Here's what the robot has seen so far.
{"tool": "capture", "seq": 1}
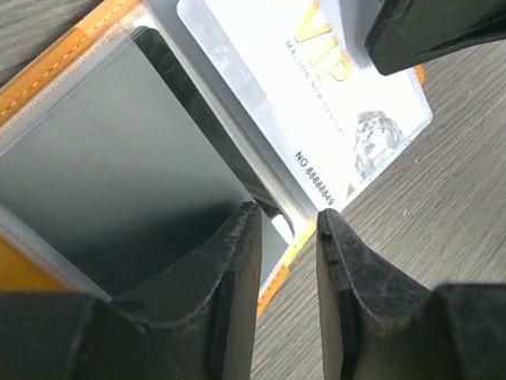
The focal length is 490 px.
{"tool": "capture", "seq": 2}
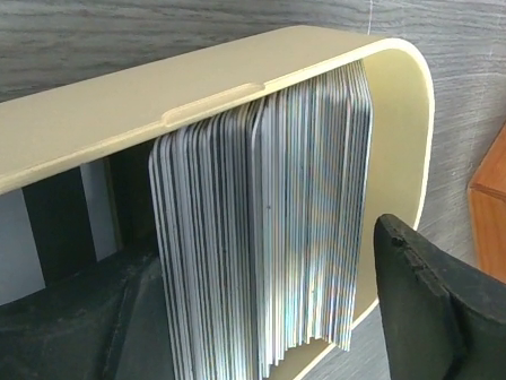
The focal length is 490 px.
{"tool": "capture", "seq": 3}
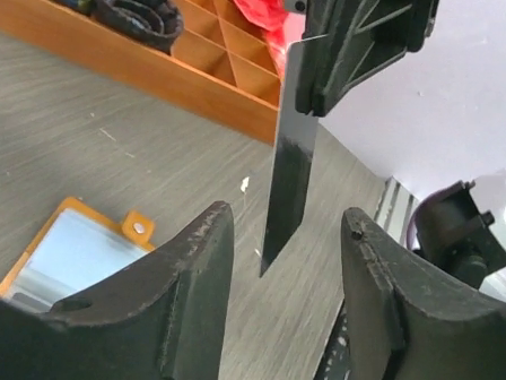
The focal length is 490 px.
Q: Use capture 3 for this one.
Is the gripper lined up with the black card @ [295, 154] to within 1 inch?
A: Yes.
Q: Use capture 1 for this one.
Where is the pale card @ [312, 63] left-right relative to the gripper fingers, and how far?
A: 0.3 inches right.
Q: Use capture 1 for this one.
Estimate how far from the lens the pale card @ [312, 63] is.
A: Approximately 5.9 inches.
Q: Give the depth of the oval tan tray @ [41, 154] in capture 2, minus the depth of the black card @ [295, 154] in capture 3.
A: -4.1 inches.
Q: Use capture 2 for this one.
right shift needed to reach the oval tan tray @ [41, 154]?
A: No.
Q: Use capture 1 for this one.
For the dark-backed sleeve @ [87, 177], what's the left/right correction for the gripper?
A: 1.8 inches left.
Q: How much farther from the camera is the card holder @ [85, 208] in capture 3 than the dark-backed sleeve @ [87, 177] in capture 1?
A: 9.4 inches.
